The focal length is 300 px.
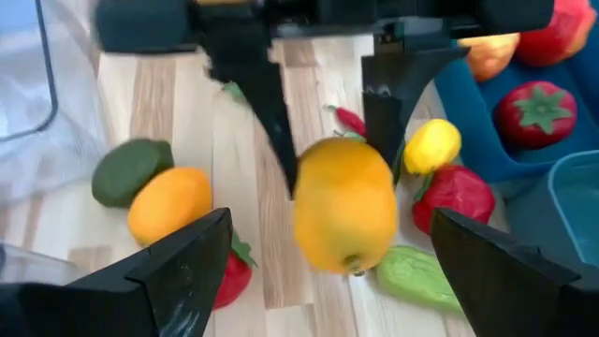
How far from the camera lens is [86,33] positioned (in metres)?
0.380

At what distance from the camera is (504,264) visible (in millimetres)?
72

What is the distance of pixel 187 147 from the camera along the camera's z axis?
326 mm

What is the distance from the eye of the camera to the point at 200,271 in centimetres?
8.1

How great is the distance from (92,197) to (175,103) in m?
0.130

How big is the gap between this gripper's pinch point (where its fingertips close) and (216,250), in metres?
0.041

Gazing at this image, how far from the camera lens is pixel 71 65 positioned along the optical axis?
1.182ft

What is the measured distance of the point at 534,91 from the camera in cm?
28.5

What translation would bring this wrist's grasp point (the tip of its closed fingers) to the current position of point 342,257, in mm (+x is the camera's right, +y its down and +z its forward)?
(7, 21, 30)

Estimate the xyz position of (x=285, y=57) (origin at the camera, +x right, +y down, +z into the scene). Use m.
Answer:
(-0.023, -0.140, 0.376)

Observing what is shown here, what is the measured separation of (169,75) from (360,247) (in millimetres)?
326

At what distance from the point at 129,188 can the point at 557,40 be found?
0.453m

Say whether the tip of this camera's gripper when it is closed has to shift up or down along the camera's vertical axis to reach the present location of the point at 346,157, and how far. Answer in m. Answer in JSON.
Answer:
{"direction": "up", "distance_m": 0.025}

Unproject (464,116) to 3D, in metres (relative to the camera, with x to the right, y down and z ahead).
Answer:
(0.163, -0.055, 0.309)

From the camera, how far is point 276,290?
27.6 cm

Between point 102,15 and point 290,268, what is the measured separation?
238 mm

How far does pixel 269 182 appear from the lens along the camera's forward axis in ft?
1.032

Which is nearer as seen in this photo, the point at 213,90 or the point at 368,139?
the point at 368,139

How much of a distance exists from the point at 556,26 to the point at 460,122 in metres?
0.142

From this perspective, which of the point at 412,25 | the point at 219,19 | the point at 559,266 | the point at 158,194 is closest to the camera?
the point at 559,266

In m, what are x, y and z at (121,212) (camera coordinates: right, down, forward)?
(-0.180, 0.040, 0.297)

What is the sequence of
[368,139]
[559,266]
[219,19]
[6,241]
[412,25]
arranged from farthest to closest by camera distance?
[6,241] → [368,139] → [412,25] → [219,19] → [559,266]

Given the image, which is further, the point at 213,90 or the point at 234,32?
the point at 213,90

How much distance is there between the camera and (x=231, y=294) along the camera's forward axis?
0.762 ft

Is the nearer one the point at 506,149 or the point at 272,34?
the point at 272,34

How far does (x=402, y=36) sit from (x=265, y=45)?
65mm

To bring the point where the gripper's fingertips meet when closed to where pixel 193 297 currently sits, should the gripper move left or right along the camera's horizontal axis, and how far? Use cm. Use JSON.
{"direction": "left", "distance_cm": 3.9}
